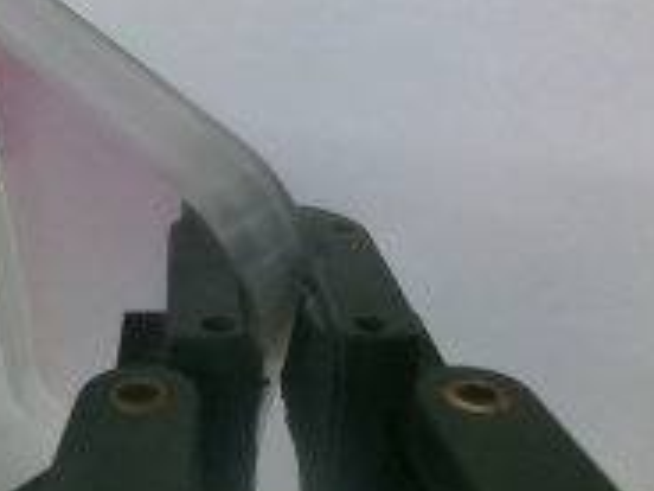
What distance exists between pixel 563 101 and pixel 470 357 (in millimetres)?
114

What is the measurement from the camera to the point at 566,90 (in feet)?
1.019

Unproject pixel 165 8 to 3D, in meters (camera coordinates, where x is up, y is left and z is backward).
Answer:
(0.127, 0.087, -0.403)

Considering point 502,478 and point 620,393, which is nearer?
point 502,478

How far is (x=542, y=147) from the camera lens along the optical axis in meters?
0.296

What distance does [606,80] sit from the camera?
1.016 ft

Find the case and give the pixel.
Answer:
(115, 186)

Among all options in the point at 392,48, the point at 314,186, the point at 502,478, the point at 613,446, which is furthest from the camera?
the point at 392,48

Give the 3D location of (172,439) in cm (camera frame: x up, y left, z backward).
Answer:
(-1.6, 1.2, -6.1)

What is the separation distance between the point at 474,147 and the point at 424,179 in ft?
0.074

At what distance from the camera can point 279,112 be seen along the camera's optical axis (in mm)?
335

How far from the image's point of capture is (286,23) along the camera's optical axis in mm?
372

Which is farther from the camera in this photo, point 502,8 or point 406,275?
point 502,8

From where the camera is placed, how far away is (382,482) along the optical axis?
79 millimetres

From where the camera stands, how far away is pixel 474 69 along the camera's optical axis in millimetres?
326

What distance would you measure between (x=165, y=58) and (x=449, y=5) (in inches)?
5.36

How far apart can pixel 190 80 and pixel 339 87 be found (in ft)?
0.245

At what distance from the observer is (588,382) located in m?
0.240
